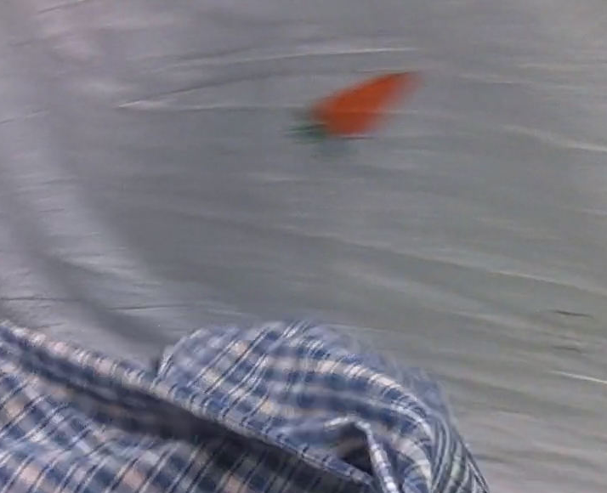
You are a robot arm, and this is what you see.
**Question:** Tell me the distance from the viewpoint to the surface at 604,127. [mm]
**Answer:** Around 324 mm.

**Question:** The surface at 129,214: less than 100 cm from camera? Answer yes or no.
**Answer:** Yes.

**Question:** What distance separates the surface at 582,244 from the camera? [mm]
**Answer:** Around 356 mm.

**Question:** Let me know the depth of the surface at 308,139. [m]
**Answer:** Around 0.398 m.

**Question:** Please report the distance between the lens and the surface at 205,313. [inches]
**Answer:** Around 19.2 in.

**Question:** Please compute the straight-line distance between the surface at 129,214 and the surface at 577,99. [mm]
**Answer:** Around 328 mm.

